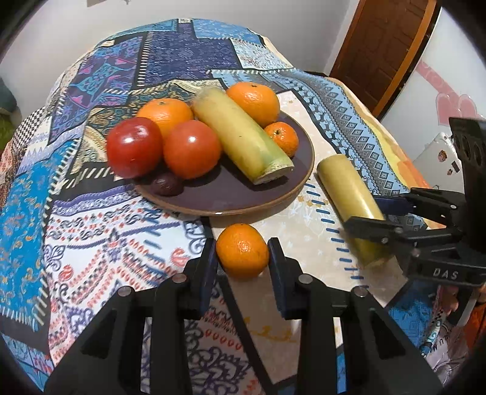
gripper opening for the tangerine: 29 millimetres
the tangerine at (x=242, y=251) / the plate at (x=299, y=185) distance: 75 millimetres
the tangerine camera range: 98 millimetres
